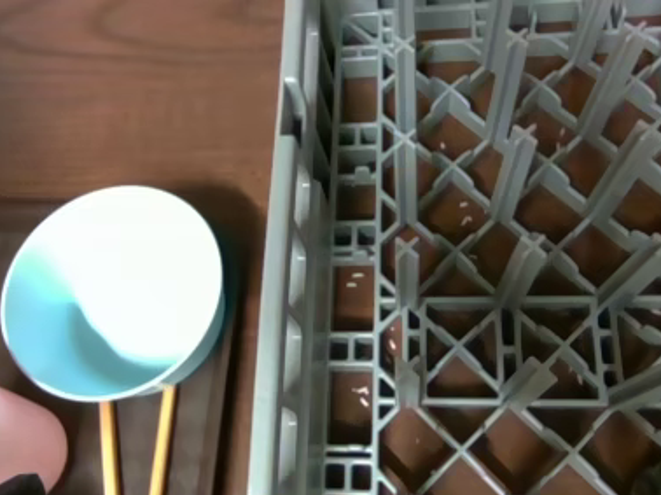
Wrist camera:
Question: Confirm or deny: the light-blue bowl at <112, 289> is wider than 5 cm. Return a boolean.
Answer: true

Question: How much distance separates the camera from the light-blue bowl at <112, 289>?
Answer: about 33.9 cm

